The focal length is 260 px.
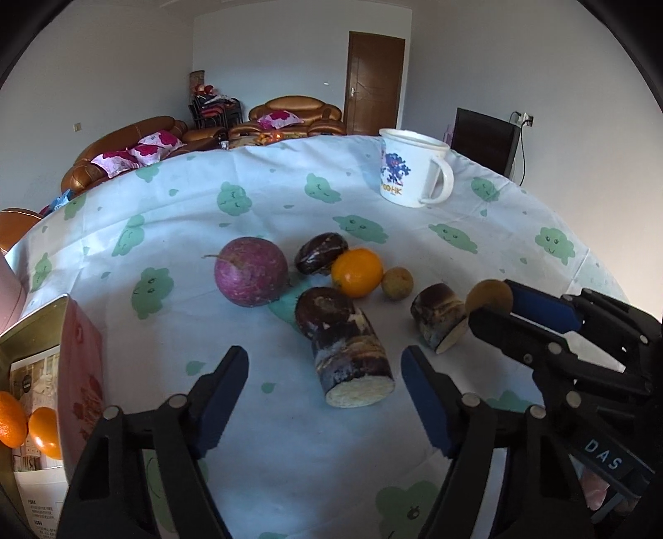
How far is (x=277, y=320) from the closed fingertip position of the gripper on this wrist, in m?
0.055

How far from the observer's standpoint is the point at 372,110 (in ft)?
10.951

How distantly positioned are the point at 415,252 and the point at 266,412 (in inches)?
7.84

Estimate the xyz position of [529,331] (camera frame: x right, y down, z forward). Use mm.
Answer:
(89, 21, 82)

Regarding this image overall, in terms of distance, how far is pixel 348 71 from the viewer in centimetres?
289.8

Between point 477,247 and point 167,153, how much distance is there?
110.78 inches

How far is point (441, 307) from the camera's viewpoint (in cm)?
14.2

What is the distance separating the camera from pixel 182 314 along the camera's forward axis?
17.0cm

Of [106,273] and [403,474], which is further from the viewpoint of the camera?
[106,273]

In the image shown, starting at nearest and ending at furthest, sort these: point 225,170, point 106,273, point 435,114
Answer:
point 106,273
point 225,170
point 435,114

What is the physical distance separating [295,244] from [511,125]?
1429 millimetres

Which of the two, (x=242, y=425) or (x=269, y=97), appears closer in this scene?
(x=242, y=425)

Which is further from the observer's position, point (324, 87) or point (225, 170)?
point (324, 87)

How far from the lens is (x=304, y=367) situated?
148mm

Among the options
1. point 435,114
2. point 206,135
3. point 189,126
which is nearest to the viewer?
point 435,114

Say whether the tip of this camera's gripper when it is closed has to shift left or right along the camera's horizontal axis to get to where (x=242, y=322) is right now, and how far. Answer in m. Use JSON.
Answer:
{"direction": "left", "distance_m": 0.057}

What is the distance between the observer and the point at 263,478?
9.7 cm

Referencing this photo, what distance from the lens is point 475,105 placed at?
156.9 centimetres

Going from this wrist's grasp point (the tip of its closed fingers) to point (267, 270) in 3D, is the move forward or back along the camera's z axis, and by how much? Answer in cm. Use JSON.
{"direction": "forward", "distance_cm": 2.7}

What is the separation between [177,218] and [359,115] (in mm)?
4159

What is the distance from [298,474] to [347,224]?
9.28 inches

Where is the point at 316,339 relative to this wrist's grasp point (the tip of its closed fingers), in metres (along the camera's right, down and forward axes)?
(-0.004, -0.004, 0.006)

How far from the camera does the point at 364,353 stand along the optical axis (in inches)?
4.63

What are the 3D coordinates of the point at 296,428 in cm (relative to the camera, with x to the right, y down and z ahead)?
(-1.5, 7.7, 12.0)

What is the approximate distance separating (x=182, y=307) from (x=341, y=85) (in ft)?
13.986

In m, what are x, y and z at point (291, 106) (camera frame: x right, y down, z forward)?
(-0.474, -2.514, 2.946)

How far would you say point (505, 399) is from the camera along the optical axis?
127 millimetres
